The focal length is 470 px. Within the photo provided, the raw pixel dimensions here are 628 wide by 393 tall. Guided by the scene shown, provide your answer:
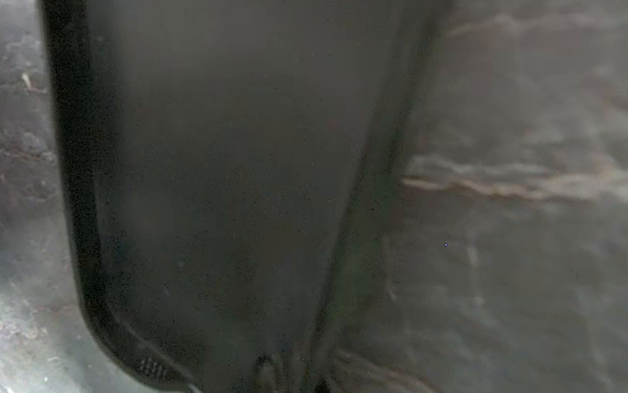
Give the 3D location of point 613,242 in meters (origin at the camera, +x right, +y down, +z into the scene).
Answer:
(0.037, 0.005, 0.061)

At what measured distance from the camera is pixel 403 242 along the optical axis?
0.252ft

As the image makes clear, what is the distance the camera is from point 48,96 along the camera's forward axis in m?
0.10

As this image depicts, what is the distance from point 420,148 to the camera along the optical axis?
67 mm

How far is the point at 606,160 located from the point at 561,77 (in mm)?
11

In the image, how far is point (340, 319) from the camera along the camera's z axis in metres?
0.09

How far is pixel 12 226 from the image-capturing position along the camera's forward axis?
14.9 centimetres

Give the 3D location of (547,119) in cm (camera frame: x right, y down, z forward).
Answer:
(2.8, -0.9, 5.7)

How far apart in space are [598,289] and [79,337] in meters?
0.15

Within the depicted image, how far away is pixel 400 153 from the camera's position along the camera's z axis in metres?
0.07

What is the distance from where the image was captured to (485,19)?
0.179ft

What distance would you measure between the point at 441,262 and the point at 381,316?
0.68 inches

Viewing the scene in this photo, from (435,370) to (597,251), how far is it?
35 millimetres

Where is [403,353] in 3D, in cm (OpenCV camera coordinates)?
(1.5, 2.5, 8.8)

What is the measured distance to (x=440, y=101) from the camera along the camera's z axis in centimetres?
6.2

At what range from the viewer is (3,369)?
0.22 metres

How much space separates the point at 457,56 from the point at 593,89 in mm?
15
